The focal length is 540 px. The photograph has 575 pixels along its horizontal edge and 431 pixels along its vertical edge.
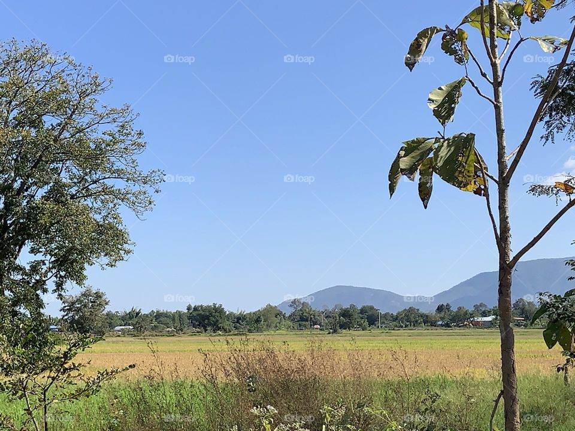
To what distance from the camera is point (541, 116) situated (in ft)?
7.73

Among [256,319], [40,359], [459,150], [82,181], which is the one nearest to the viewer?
[459,150]

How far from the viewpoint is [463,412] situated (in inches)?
255

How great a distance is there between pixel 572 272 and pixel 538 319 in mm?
2068

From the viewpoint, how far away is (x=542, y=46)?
248 centimetres

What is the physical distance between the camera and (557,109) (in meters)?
8.88

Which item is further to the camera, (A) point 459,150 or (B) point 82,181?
(B) point 82,181

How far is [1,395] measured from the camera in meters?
11.7

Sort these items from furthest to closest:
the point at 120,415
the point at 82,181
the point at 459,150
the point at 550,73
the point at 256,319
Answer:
1. the point at 256,319
2. the point at 82,181
3. the point at 550,73
4. the point at 120,415
5. the point at 459,150

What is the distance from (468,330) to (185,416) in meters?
71.6

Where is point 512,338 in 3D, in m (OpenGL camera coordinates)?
(0.90, -0.49, -2.17)

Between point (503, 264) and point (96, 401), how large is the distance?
988 cm

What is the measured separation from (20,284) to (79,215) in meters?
2.95

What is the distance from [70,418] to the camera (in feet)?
24.9

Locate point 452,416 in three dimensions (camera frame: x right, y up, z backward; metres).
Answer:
(1.85, -2.26, -6.06)

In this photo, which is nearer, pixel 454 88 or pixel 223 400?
pixel 454 88

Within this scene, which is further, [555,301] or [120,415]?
[120,415]

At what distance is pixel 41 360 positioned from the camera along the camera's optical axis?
397cm

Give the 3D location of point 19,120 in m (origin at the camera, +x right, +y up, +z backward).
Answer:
(-8.75, 3.10, -17.61)

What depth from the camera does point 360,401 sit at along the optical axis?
230 inches

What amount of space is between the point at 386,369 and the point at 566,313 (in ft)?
16.4

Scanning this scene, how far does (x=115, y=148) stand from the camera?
19406mm

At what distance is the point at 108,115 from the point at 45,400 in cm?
1746
